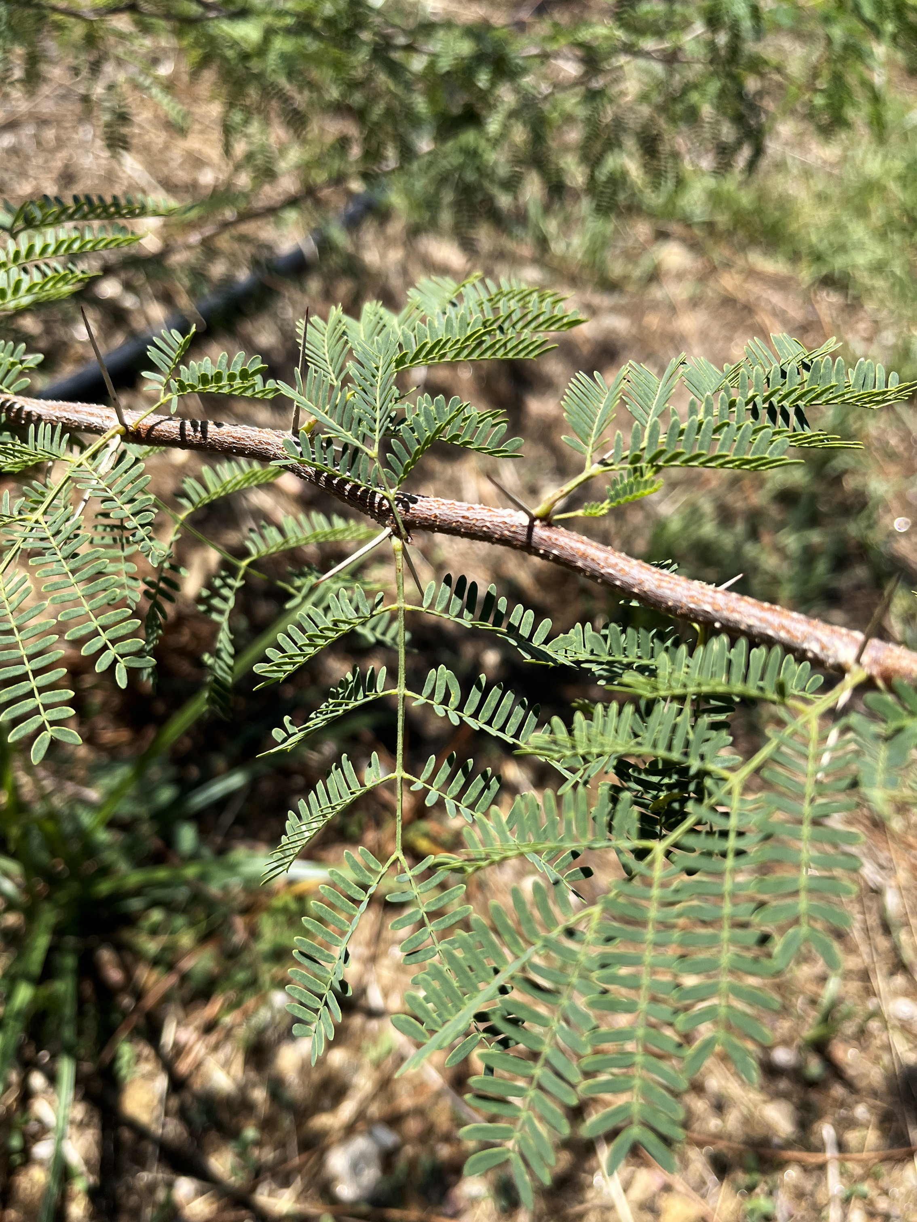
Distance (the small white stone at (353,1168), the black irrigation hose at (204,308)): 14.9 inches
estimated width of the small white stone at (353,1168): 1.1 inches
the small white stone at (353,1168) vs the black irrigation hose farther: The black irrigation hose
